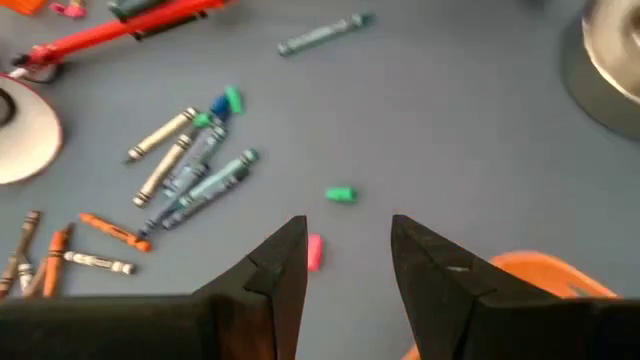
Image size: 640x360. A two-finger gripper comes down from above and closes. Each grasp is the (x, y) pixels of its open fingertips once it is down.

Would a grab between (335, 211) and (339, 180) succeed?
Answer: Yes

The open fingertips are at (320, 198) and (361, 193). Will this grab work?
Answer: No

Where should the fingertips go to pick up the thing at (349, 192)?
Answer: [[339, 216], [344, 176]]

